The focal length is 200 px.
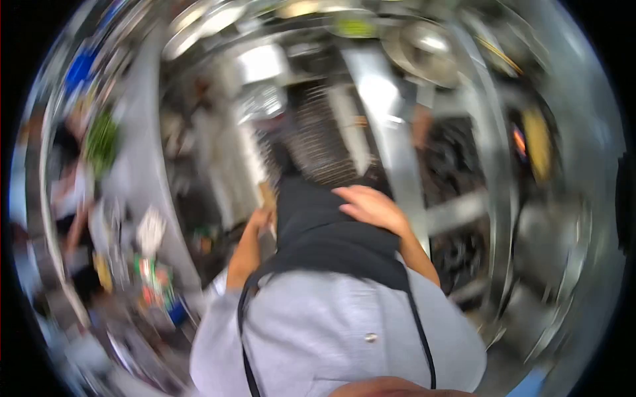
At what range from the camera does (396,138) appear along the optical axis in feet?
1.876

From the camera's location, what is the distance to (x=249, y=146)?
1.310 metres

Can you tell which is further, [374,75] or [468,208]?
[468,208]

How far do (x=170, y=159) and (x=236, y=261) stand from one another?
25.52 inches

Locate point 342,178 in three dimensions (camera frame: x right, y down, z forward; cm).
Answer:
(13.2, -16.6, 131.5)

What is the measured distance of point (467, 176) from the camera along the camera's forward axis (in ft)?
1.935

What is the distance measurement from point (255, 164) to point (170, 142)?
64.5 cm

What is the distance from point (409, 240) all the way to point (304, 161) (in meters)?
1.062

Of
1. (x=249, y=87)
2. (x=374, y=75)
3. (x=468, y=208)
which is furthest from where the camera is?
(x=249, y=87)

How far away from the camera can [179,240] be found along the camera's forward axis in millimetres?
538

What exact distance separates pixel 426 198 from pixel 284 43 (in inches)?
37.81

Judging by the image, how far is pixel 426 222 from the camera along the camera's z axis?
632 millimetres

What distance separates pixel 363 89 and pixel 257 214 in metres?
0.531

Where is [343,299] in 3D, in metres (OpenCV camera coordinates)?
(0.025, 0.110, 0.215)

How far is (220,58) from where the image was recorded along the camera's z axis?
3.780 ft

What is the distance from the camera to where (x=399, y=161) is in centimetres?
60.5

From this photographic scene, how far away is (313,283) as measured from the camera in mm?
241

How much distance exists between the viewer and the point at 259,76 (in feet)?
4.636

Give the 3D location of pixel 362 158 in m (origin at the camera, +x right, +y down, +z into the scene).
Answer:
(0.242, -0.271, 1.181)

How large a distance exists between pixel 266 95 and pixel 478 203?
110.8 centimetres

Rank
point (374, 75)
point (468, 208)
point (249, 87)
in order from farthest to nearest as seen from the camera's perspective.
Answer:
point (249, 87) > point (468, 208) > point (374, 75)

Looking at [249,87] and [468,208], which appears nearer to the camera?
[468,208]
